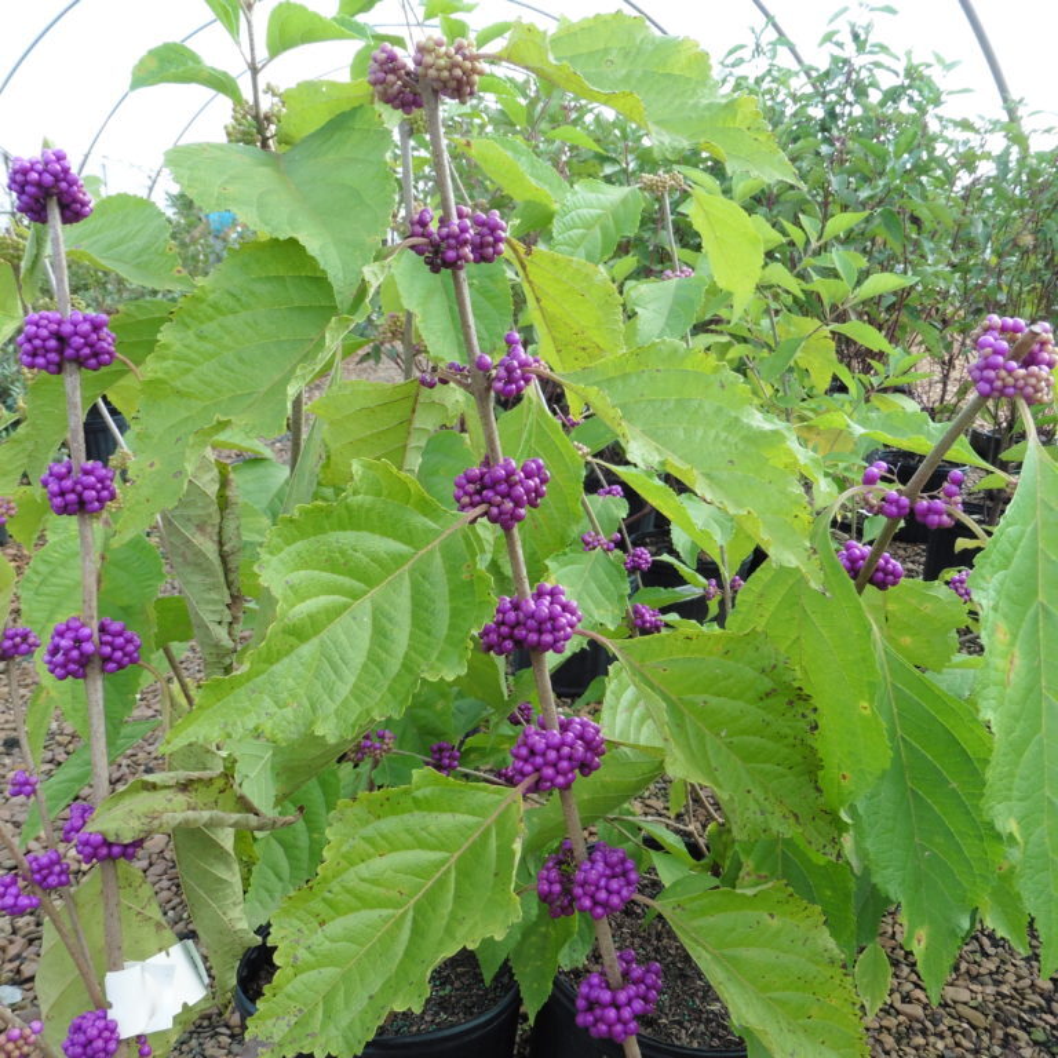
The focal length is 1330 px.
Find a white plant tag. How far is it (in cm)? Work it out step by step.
Pixel: (156, 989)
Endpoints: (110, 1017), (201, 960)
Size in the image = √((201 - 110)² + (1017 - 960)²) = 107 px
Physical size ≈ 4.2 cm
Distance = focal length × physical size / size in the image = 1330 × 4.2 / 107 = 52.2 cm
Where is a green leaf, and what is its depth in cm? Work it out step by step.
Pixel: (929, 817)
Endpoints: (918, 671), (937, 996)
Size in the image = √((937 - 918)² + (996 - 671)²) = 326 px
Physical size ≈ 11.7 cm
Distance = focal length × physical size / size in the image = 1330 × 11.7 / 326 = 47.7 cm
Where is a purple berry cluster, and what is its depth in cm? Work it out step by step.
Pixel: (532, 621)
Endpoints: (481, 638), (579, 608)
Size in the image = √((579 - 481)² + (638 - 608)²) = 102 px
Physical size ≈ 3.7 cm
Distance = focal length × physical size / size in the image = 1330 × 3.7 / 102 = 48.2 cm
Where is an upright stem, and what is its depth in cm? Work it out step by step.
Pixel: (87, 609)
Endpoints: (54, 196), (115, 967)
Size in the image = √((115 - 54)² + (967 - 196)²) = 773 px
Physical size ≈ 30.7 cm
Distance = focal length × physical size / size in the image = 1330 × 30.7 / 773 = 52.8 cm
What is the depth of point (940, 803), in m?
0.479
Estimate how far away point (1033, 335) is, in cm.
44.3
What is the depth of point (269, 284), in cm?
44.5
